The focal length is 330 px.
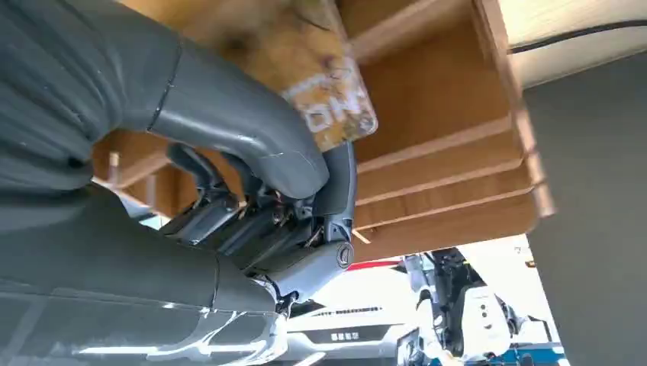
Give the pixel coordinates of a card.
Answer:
(332, 107)

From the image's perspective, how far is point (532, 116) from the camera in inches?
11.53

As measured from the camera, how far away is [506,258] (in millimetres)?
865

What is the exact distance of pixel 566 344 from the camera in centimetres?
19.9
